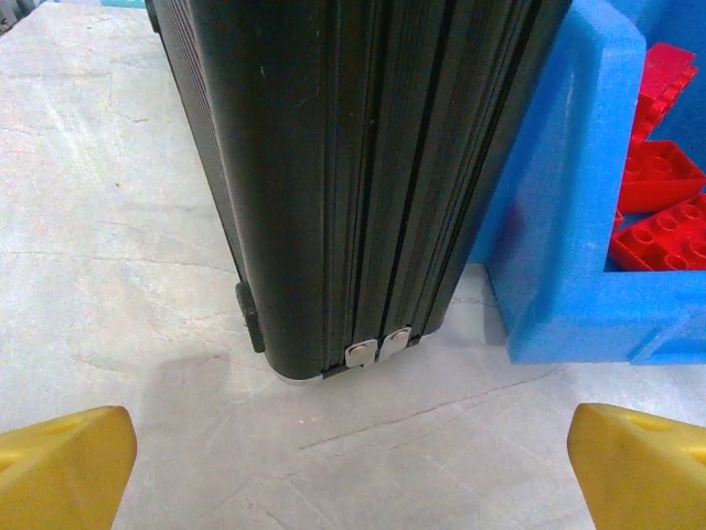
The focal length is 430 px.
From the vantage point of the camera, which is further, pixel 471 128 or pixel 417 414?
pixel 417 414

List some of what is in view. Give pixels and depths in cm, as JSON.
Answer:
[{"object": "bin", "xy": [552, 221], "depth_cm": 12.2}]

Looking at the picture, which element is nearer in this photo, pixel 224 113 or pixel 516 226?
pixel 224 113

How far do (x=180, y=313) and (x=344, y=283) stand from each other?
99 mm

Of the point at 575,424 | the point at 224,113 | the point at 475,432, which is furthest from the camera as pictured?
the point at 475,432

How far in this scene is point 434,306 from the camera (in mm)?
134

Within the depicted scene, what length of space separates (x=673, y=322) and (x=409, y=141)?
0.336 feet

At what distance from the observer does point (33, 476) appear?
65mm

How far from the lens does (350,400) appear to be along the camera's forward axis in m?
0.16

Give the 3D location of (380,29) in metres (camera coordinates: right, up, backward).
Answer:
(0.005, 0.033, -0.060)

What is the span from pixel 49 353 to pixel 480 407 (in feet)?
0.53

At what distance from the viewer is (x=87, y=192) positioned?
218 mm

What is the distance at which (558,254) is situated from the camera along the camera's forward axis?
0.12 m

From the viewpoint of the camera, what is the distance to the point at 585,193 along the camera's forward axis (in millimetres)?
109

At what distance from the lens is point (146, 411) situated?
0.15m

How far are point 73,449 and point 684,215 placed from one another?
23.5 centimetres

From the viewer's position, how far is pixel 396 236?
9.8 centimetres

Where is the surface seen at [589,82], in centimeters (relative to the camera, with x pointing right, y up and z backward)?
(5.8, 4.4, -10.2)
